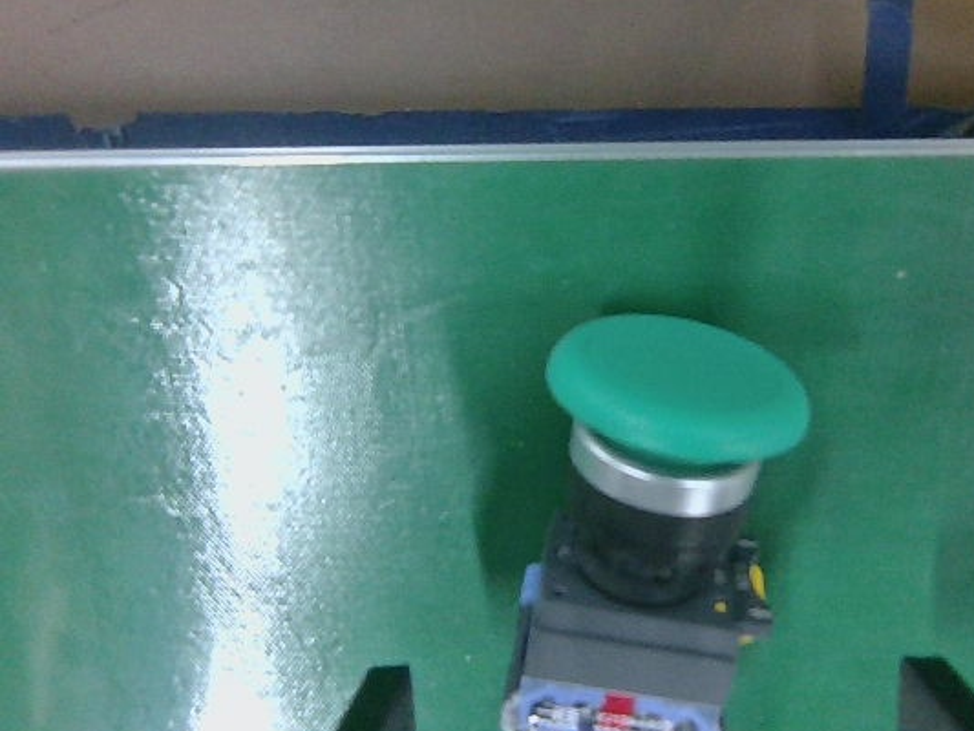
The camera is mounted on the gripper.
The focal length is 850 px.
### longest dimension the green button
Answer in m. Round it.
0.04 m.

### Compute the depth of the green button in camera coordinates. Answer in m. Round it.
0.13 m.

